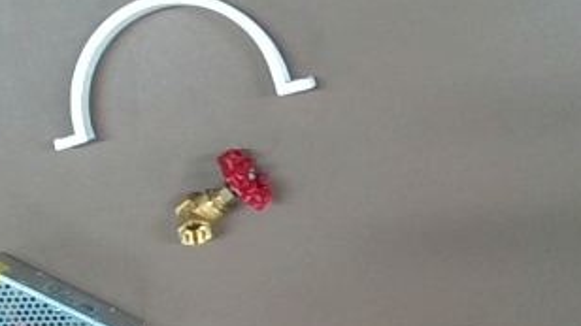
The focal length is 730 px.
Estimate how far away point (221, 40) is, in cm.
55.2
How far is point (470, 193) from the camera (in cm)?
57.2
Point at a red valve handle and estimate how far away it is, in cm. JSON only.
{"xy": [246, 178], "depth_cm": 53.2}
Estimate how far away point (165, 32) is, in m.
0.55
